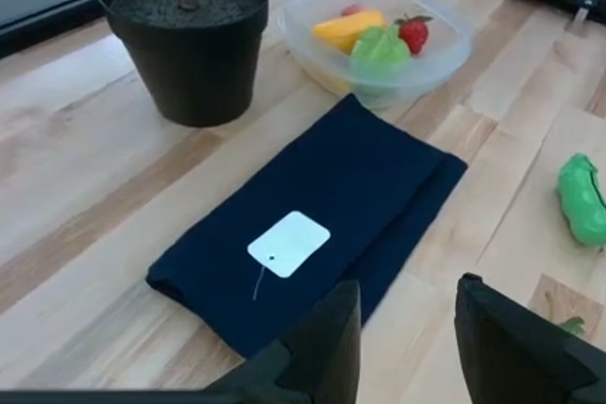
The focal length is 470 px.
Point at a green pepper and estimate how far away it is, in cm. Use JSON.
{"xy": [589, 214], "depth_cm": 34.0}
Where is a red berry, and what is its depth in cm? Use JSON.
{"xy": [413, 29], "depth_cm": 47.7}
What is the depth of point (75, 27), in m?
0.46
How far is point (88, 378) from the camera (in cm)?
25.0
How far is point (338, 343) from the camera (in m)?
0.07
